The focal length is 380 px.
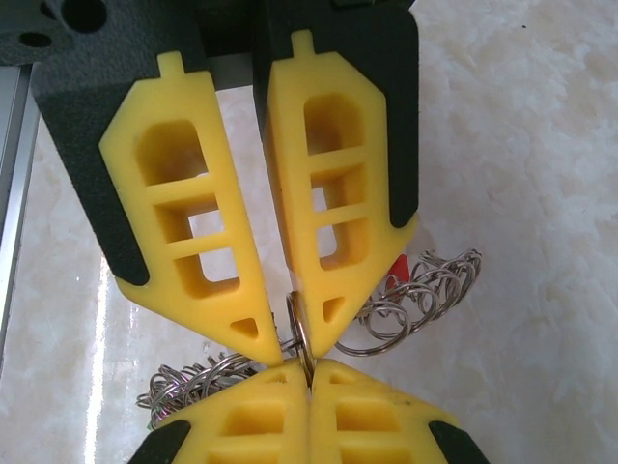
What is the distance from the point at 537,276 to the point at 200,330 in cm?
28.8

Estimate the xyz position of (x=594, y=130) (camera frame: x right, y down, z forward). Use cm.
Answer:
(26.0, -9.6, 34.2)

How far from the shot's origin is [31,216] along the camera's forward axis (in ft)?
0.849

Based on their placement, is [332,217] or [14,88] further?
[14,88]

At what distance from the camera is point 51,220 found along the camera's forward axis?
259 mm

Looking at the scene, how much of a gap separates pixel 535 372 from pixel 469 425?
0.063 m

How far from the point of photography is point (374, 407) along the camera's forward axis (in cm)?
7.1

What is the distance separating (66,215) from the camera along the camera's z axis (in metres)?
0.262

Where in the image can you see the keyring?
(302, 333)

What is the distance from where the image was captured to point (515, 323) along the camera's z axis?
27.4cm

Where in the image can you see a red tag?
(396, 271)

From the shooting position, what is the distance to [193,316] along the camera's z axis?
76 mm

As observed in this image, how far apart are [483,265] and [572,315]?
75mm

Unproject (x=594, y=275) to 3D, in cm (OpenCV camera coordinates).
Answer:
(22.3, 3.1, 29.4)

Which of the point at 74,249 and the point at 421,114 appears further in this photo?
the point at 421,114

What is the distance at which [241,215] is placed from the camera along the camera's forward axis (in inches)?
2.81

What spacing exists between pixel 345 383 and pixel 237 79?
0.289 ft

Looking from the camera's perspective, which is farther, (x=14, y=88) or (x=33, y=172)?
(x=14, y=88)

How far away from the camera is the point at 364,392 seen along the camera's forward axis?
7.3cm
